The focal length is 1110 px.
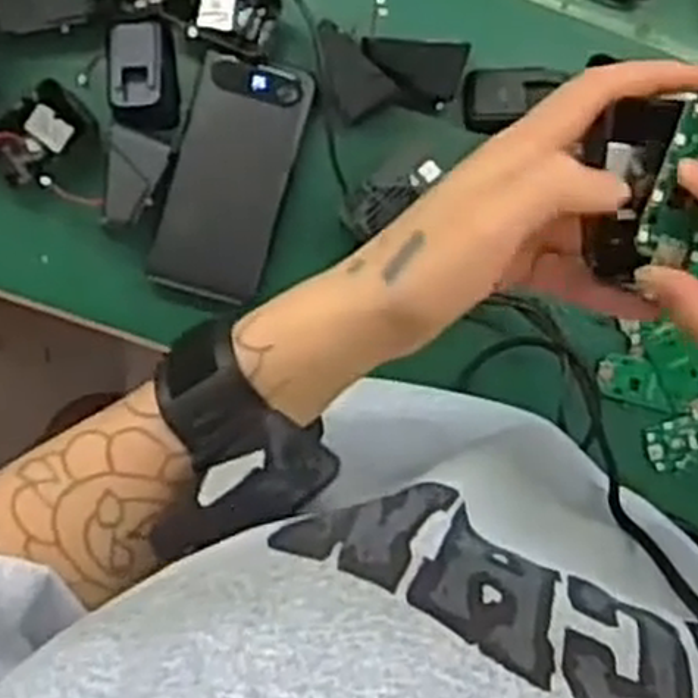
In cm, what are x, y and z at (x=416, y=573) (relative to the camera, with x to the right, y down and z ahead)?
(2.0, 6.4, 32.2)

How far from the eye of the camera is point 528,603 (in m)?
0.33

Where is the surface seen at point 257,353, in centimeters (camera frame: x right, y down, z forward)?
(-3.2, 0.1, 40.5)

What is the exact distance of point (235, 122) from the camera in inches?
27.93

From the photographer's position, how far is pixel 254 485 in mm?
377

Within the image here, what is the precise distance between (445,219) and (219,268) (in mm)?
361

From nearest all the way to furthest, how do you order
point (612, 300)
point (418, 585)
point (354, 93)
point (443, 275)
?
point (418, 585) < point (443, 275) < point (612, 300) < point (354, 93)

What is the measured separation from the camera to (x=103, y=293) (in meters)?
0.74

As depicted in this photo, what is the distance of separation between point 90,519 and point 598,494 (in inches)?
10.15

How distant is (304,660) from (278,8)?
50.8cm

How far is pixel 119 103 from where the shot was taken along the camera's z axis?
2.311 feet

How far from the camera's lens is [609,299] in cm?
43.1

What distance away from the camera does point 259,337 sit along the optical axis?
0.41 meters

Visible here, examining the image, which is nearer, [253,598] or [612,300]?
[253,598]

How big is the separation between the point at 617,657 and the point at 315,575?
93 mm

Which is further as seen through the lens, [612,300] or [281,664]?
[612,300]

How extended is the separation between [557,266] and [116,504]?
18.9 cm

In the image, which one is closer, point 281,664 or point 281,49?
point 281,664

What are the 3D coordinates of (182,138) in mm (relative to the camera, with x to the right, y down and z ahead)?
(-105, -134, 714)

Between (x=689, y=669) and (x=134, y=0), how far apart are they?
1.843ft

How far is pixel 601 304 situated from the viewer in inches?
17.10

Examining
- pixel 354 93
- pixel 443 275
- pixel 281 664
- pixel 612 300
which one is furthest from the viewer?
pixel 354 93

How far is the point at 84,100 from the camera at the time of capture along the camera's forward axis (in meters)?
0.72
